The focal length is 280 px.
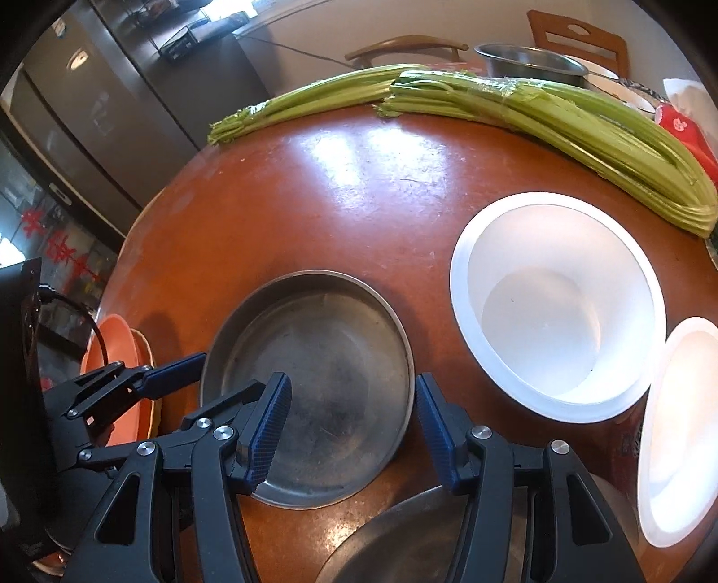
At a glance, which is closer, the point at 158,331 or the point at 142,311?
the point at 158,331

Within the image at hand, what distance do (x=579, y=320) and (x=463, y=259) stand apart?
85 mm

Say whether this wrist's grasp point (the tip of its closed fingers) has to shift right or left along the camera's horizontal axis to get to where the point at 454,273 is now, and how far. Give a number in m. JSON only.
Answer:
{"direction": "right", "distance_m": 0.039}

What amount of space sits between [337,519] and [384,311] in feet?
0.397

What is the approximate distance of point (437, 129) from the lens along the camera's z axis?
0.243 meters

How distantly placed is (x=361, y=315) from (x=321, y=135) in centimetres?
27.0

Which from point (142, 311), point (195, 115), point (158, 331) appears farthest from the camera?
point (195, 115)

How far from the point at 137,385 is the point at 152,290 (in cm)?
20.2

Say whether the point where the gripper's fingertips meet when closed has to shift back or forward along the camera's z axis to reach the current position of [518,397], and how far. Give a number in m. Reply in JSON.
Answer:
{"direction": "back", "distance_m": 0.052}

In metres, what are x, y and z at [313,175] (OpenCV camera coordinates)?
(-0.043, -0.137, 0.262)

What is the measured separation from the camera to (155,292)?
26.8cm

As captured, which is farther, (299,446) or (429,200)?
(429,200)

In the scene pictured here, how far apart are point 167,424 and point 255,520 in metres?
0.115

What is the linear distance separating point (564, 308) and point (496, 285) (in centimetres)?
4.5

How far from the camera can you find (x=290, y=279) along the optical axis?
0.175m

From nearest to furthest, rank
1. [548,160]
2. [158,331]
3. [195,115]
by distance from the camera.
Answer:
1. [548,160]
2. [158,331]
3. [195,115]

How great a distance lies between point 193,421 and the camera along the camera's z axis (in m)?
0.103

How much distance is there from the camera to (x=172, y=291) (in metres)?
0.255

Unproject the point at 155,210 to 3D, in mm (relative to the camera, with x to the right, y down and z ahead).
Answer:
(-383, -185, 408)

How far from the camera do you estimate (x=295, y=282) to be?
0.176 metres

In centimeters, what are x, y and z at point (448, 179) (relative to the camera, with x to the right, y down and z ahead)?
(7.8, -10.6, 20.3)

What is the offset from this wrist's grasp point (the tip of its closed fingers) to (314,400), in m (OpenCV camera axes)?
(-0.024, 0.018, 0.024)

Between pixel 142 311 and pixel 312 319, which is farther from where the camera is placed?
pixel 142 311

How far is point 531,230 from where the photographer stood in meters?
0.112

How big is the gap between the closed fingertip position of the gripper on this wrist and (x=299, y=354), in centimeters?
5.4

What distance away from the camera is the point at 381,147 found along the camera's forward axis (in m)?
0.251

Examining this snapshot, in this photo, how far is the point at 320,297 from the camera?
0.580ft
